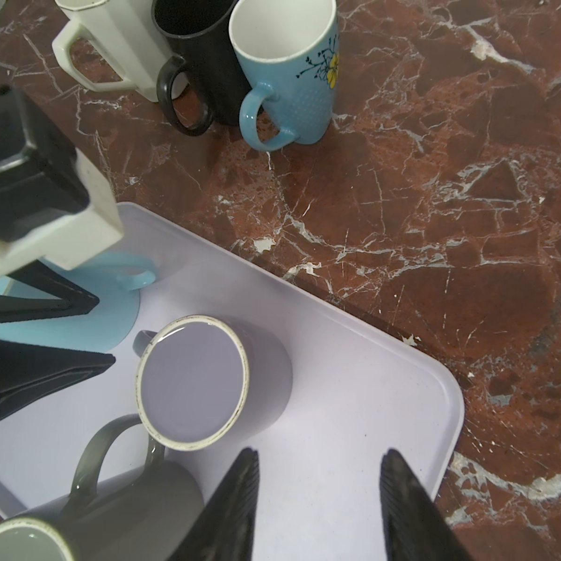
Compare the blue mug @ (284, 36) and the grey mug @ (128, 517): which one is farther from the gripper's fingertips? the blue mug
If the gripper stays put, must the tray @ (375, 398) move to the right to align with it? nope
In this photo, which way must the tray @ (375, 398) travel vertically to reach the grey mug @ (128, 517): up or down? down
